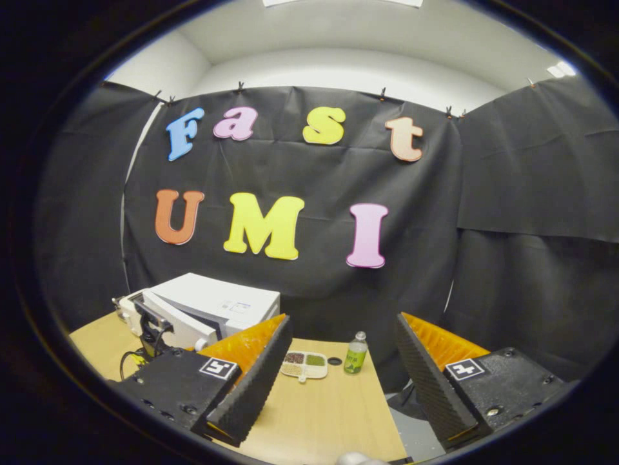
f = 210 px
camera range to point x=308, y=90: 0.885 metres.
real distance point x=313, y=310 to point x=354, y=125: 1.036 metres.
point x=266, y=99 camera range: 0.895 metres.
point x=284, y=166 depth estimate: 0.918 metres.
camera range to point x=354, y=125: 0.887 metres.
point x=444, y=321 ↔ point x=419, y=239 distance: 0.496 metres.
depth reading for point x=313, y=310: 0.902 metres.
